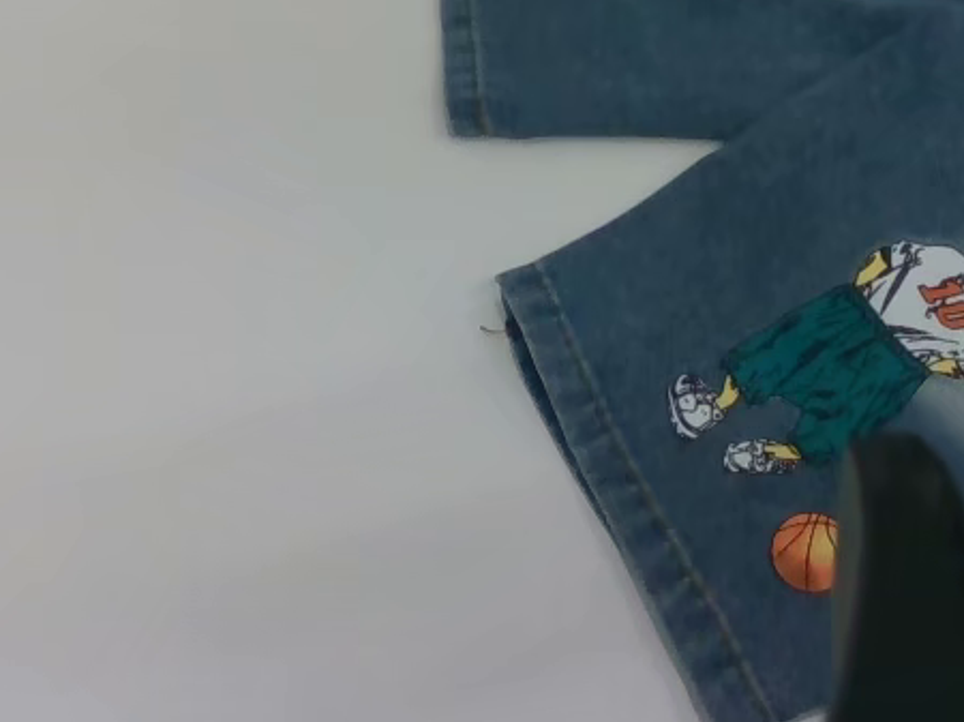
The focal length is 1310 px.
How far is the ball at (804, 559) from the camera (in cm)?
45.4
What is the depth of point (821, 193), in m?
0.531
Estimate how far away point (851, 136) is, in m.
0.548
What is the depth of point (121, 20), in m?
0.619
